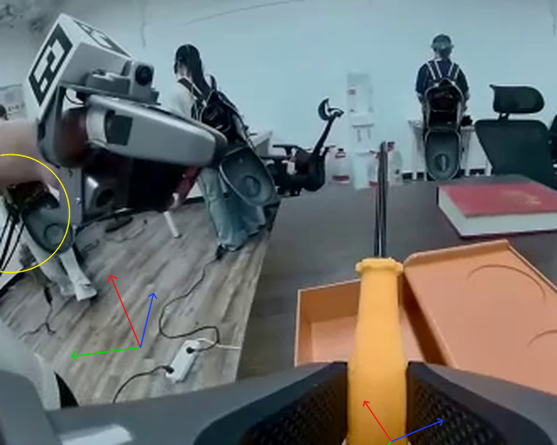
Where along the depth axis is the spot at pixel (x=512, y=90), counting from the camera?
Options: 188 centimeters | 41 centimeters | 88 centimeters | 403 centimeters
88 centimeters
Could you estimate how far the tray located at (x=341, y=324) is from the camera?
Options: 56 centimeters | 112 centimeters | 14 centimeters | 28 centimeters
28 centimeters
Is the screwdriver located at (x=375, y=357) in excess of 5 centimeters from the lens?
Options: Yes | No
Yes
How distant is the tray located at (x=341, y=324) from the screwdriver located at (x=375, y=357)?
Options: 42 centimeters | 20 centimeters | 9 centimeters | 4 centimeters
20 centimeters
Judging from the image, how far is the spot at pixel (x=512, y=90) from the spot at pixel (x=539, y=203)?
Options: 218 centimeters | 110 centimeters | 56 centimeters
110 centimeters
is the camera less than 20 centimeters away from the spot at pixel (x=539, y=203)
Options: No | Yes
No
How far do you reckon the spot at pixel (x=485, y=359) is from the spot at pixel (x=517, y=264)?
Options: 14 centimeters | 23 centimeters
14 centimeters
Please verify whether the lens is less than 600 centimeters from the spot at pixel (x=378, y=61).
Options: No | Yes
Yes
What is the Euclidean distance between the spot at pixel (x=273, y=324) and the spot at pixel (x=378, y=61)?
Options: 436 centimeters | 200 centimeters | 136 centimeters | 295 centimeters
295 centimeters
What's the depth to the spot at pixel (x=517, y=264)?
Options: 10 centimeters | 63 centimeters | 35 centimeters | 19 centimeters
19 centimeters
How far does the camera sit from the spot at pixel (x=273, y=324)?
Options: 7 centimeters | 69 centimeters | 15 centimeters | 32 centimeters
32 centimeters
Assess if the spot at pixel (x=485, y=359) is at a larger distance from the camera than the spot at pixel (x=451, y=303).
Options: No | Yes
No
